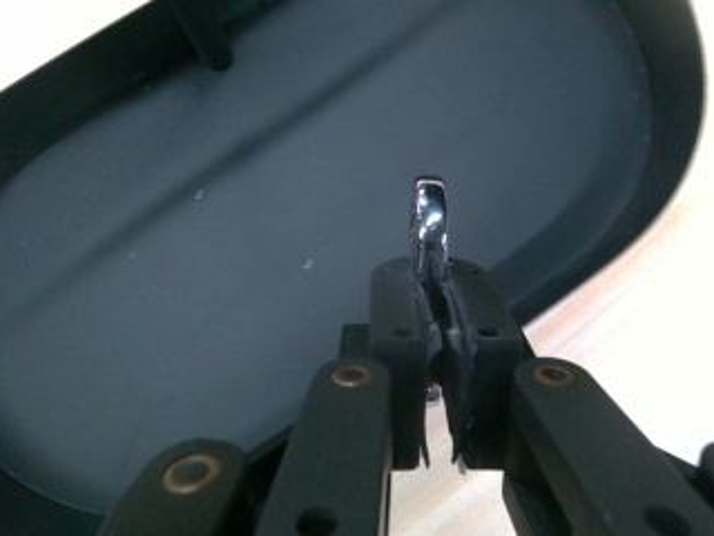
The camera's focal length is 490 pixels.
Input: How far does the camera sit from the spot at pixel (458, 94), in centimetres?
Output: About 18.7 centimetres
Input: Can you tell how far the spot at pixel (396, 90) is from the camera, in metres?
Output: About 0.186 metres
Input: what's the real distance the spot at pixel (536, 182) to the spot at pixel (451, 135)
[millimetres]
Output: About 38 millimetres
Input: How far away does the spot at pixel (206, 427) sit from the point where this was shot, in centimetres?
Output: About 17.9 centimetres
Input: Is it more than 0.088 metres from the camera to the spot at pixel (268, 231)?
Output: Yep
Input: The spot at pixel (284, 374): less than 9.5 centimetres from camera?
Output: Nope
